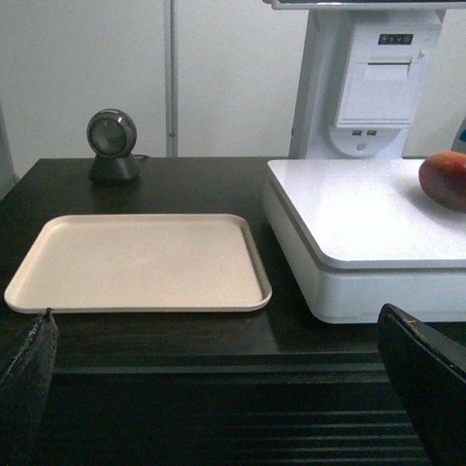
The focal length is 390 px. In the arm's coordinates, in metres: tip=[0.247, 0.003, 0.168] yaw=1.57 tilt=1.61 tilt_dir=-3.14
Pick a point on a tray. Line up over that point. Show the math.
Tray: at (176, 262)
Spot straight below the gripper: below the picture
Gap right in the picture: about -0.010 m
Gap up in the picture: about 0.359 m
Picture right, in the arm's axes = (cos(yaw), sin(yaw)) = (cos(1.57), sin(1.57)) = (0.001, 1.000)
Picture up, in the arm's axes = (-sin(yaw), cos(yaw)) = (-1.000, 0.001)
Move = gap right * picture right + gap up * picture up = -0.010 * (0.001, 1.000) + 0.359 * (-1.000, 0.001) = (-0.359, -0.010) m
Target = tip + move = (0.247, 0.003) + (-0.359, -0.010) = (-0.112, -0.007) m
Distance to move = sqrt((-0.359)^2 + (-0.010)^2) = 0.359 m
Lined up before moving (within 0.02 m)? 0.359 >= 0.02, so no
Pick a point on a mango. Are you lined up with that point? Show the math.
Mango: at (449, 175)
Spot straight below the gripper: below the picture
Gap right in the picture: about 0.288 m
Gap up in the picture: about 0.329 m
Picture right, in the arm's axes = (cos(yaw), sin(yaw)) = (cos(1.57), sin(1.57)) = (0.001, 1.000)
Picture up, in the arm's axes = (-sin(yaw), cos(yaw)) = (-1.000, 0.001)
Move = gap right * picture right + gap up * picture up = 0.288 * (0.001, 1.000) + 0.329 * (-1.000, 0.001) = (-0.329, 0.288) m
Target = tip + move = (0.247, 0.003) + (-0.329, 0.288) = (-0.082, 0.291) m
Distance to move = sqrt((-0.329)^2 + 0.288^2) = 0.437 m
Lined up (within 0.02 m)? 0.437 >= 0.02, so no
